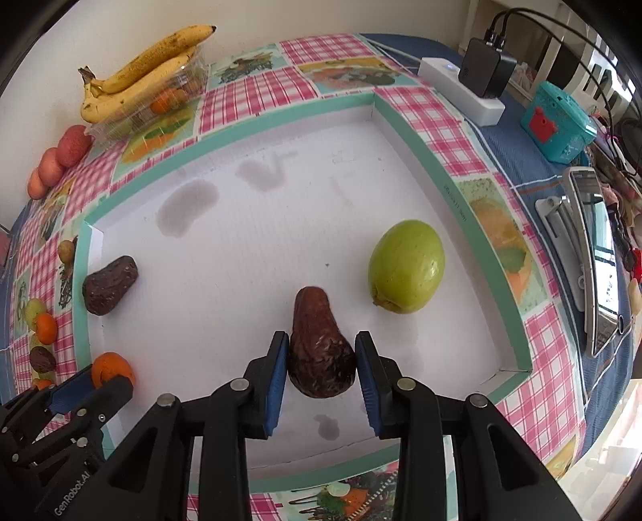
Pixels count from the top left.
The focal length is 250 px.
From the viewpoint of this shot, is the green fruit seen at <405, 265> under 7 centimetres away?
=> No
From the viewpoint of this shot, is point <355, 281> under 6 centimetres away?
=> No
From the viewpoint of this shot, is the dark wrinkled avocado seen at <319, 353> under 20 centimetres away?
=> Yes
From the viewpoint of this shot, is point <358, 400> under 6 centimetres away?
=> No
